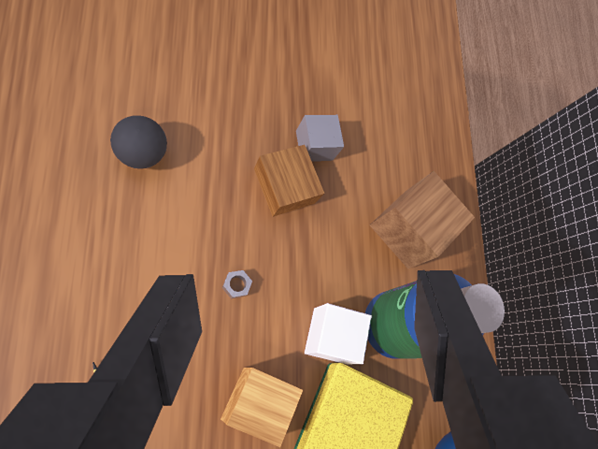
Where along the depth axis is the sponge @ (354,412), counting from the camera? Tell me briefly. I'd say 35.1 cm.
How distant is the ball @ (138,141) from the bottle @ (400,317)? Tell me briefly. I get 22.6 cm.
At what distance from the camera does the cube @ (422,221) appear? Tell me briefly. Roughly 38.0 cm.
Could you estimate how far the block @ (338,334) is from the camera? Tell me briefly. About 35.4 cm.
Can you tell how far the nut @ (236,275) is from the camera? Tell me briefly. It's roughly 37.3 cm from the lens.
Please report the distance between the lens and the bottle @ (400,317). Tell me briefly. Around 33.6 cm.
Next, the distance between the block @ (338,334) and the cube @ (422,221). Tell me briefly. About 11.3 cm apart.
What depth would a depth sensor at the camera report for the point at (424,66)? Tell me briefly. Approximately 49.2 cm.
